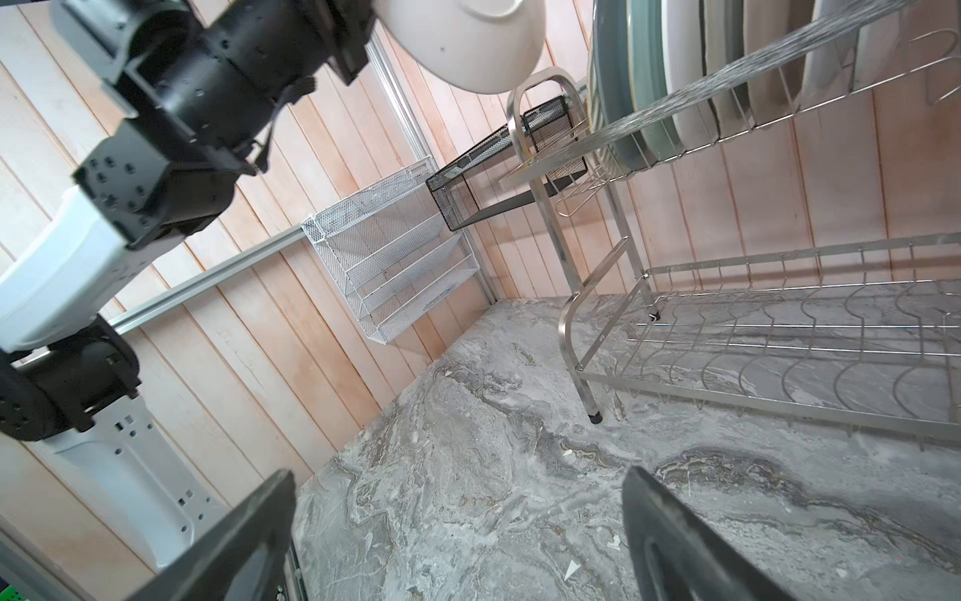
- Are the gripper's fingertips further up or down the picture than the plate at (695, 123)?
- In the picture, the gripper's fingertips appear further down.
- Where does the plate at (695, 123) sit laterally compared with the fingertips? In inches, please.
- 7.2 in right, roughly.
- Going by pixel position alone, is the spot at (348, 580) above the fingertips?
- No.
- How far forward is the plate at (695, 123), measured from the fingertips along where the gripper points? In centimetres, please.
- About 23.2 cm along the axis.
